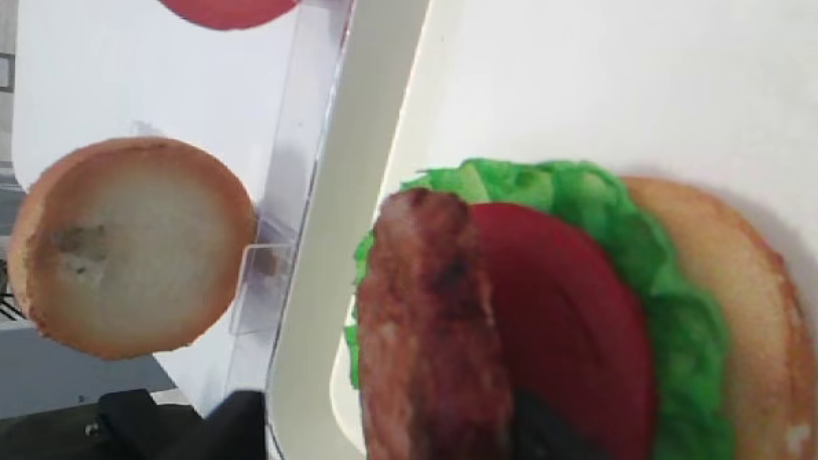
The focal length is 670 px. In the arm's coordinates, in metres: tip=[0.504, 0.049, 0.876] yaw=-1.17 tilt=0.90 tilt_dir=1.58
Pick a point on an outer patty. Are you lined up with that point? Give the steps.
Outer patty: pixel (437, 395)
Going straight down, the gripper lands at: (544, 393)
Offset right in the picture ≈ 0.016 m, after correcting for the viewing angle (in raw pixels, the point is left of the landing spot)
Offset up in the picture ≈ 0.010 m
Picture right, in the arm's axes = (cos(yaw), sin(yaw)) = (cos(-1.17), sin(-1.17)) = (0.390, -0.921)
Picture up, in the arm's axes = (-sin(yaw), cos(yaw)) = (0.921, 0.390)
Move = offset right × picture right + offset up × picture up = 0.016 × (0.390, -0.921) + 0.010 × (0.921, 0.390) = (0.015, -0.011) m
New position = tip + move = (0.504, 0.049) + (0.015, -0.011) = (0.519, 0.038) m
Length of the move = √(0.015² + (-0.011)²) = 0.019 m
Lined up (within 0.02 m)? 0.019 < 0.02, so yes
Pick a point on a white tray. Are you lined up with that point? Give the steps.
White tray: pixel (687, 83)
Going straight down, the gripper lands at: (544, 393)
Offset right in the picture ≈ 0.014 m
Offset up in the picture ≈ 0.072 m
Picture right, in the arm's axes = (cos(yaw), sin(yaw)) = (cos(-1.17), sin(-1.17)) = (0.390, -0.921)
Picture up, in the arm's axes = (-sin(yaw), cos(yaw)) = (0.921, 0.390)
Move = offset right × picture right + offset up × picture up = 0.014 × (0.390, -0.921) + 0.072 × (0.921, 0.390) = (0.072, 0.015) m
New position = tip + move = (0.504, 0.049) + (0.072, 0.015) = (0.576, 0.064) m
Length of the move = √(0.072² + 0.015²) = 0.074 m
Lined up (within 0.02 m)? 0.074 ≥ 0.02, so no
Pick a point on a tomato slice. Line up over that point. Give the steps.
Tomato slice: pixel (219, 7)
Going straight down, the gripper lands at: (544, 393)
Offset right in the picture ≈ -0.122 m
Offset up in the picture ≈ 0.112 m
Picture right, in the arm's axes = (cos(yaw), sin(yaw)) = (cos(-1.17), sin(-1.17)) = (0.390, -0.921)
Picture up, in the arm's axes = (-sin(yaw), cos(yaw)) = (0.921, 0.390)
Move = offset right × picture right + offset up × picture up = -0.122 × (0.390, -0.921) + 0.112 × (0.921, 0.390) = (0.056, 0.156) m
New position = tip + move = (0.504, 0.049) + (0.056, 0.156) = (0.560, 0.205) m
Length of the move = √(0.056² + 0.156²) = 0.166 m
Lined up to begin with (within 0.02 m)? 0.166 ≥ 0.02, so no
